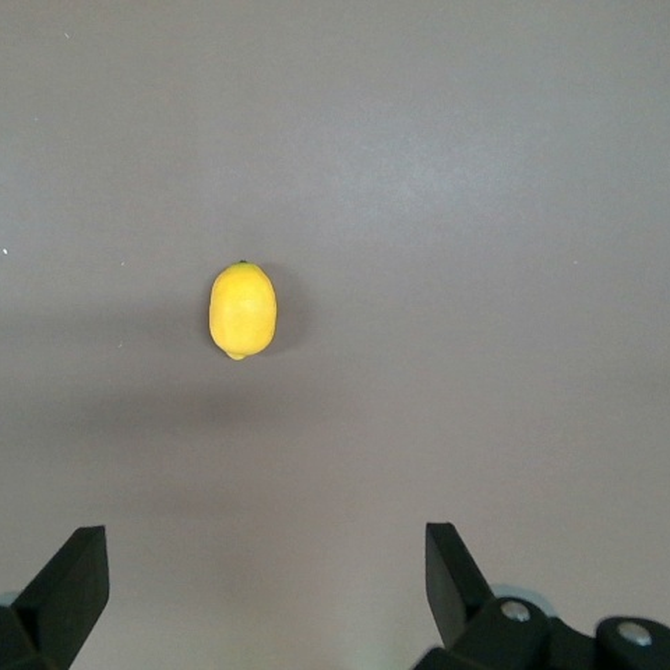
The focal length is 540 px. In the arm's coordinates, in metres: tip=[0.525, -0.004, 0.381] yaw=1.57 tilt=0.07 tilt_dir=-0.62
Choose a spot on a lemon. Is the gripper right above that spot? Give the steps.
Lemon: pixel (244, 300)
Where the gripper would land: (303, 331)
Error right in the image ~ -0.048 m
Error up in the image ~ 0.037 m
Image right, in the arm's axes = (cos(yaw), sin(yaw)) = (cos(1.57), sin(1.57)) = (0.001, 1.000)
Image up, in the arm's axes = (-sin(yaw), cos(yaw)) = (-1.000, 0.001)
Move = error right * image right + error up * image up = -0.048 * (0.001, 1.000) + 0.037 * (-1.000, 0.001) = (-0.037, -0.048) m
Goal = tip + move = (0.525, -0.004) + (-0.037, -0.048) = (0.488, -0.052) m
Distance to move = sqrt((-0.037)**2 + (-0.048)**2) = 0.061 m
Lined up (within 0.02 m)? 0.061 >= 0.02, so no
